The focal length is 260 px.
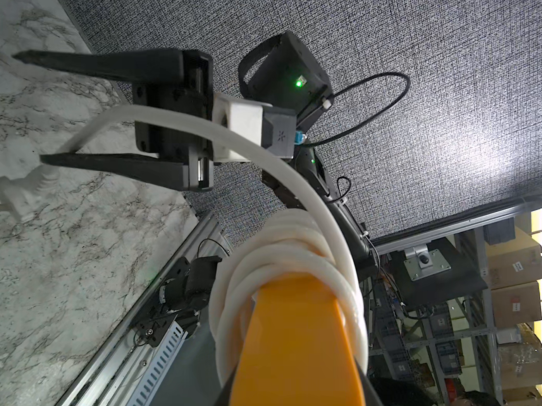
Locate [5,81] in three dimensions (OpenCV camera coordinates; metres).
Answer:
(-0.413, -0.177, 0.457)

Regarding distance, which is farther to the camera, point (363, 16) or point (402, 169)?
point (402, 169)

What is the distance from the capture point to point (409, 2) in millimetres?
550

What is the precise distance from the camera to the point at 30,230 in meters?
0.41

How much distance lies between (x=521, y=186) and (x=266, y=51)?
2.622 feet

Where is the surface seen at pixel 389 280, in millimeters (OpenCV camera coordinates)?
(353, 213, 729)

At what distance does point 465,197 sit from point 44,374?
946mm

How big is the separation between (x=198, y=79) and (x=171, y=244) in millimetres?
530

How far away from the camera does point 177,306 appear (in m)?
0.55

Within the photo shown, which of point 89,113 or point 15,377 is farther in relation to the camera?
point 89,113

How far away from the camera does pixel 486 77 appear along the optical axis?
1.890 feet

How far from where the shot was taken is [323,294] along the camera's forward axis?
9.6cm

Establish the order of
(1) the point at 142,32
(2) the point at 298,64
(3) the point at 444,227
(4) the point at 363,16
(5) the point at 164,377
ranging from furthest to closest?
(3) the point at 444,227
(1) the point at 142,32
(4) the point at 363,16
(5) the point at 164,377
(2) the point at 298,64

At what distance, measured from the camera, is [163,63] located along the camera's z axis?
18.7 centimetres

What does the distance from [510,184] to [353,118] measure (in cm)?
46.6

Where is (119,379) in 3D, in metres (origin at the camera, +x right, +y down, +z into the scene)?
(-0.251, 0.277, 0.438)

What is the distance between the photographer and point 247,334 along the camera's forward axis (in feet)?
0.27

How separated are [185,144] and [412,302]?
0.72m

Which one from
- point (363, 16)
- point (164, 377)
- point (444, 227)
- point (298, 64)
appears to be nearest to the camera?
point (298, 64)

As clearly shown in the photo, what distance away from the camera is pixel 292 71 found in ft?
0.82

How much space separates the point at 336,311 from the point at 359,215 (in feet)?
2.38

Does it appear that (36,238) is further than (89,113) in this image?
No

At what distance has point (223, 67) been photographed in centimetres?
66.5
